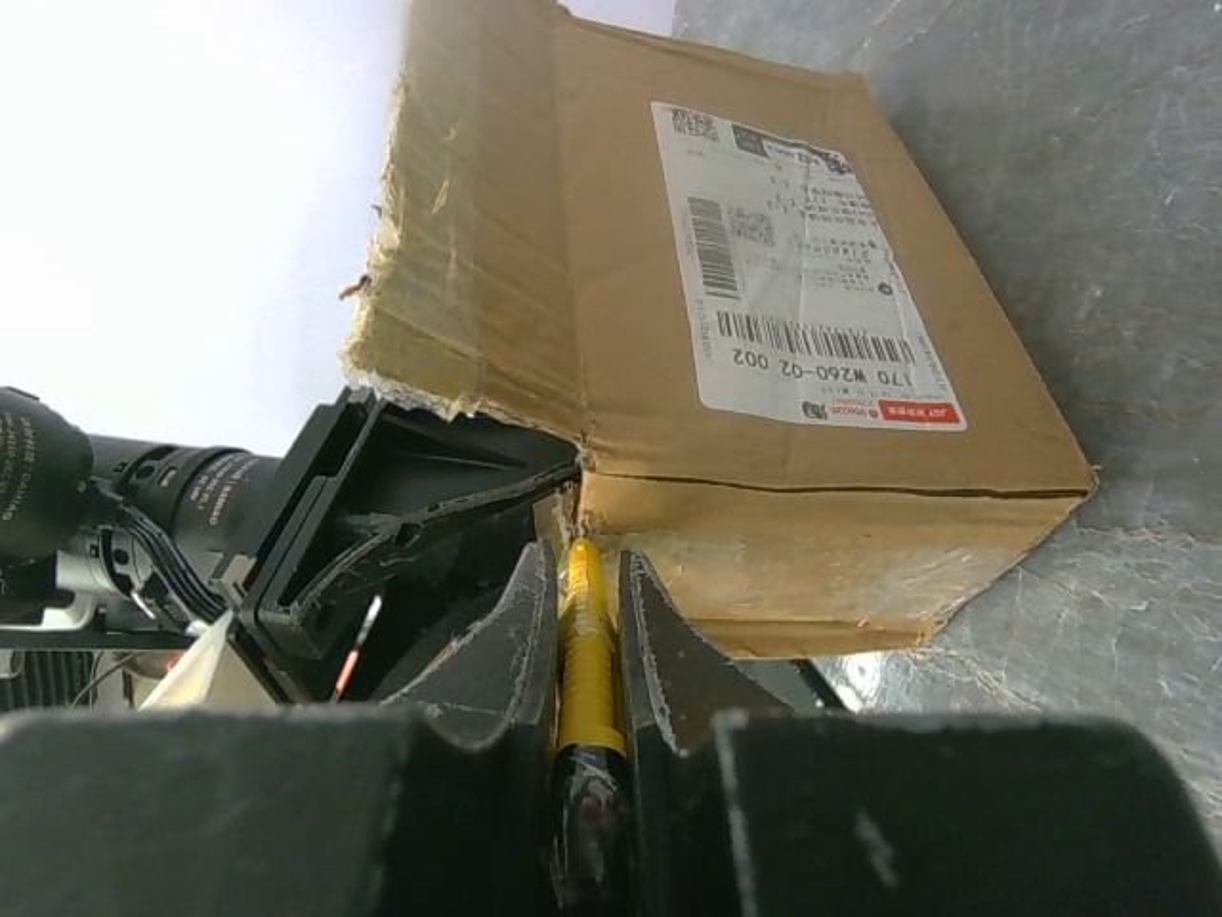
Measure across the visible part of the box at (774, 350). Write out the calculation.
Real size ≈ 21.6 cm
Edge pixels: (403, 75), (1035, 544)
Size in pixels = √((1035 − 403)² + (544 − 75)²) = 787 px
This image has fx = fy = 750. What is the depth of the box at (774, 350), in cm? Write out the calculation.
Depth = focal length × real size ÷ size in pixels = 750 × 21.6 ÷ 787 = 20.6 cm
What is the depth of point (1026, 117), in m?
0.238
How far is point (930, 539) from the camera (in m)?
0.197
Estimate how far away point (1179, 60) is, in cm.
19.2
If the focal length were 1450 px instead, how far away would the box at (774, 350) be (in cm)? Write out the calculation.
Depth = focal length × real size ÷ size in pixels = 1450 × 21.6 ÷ 787 = 39.8 cm
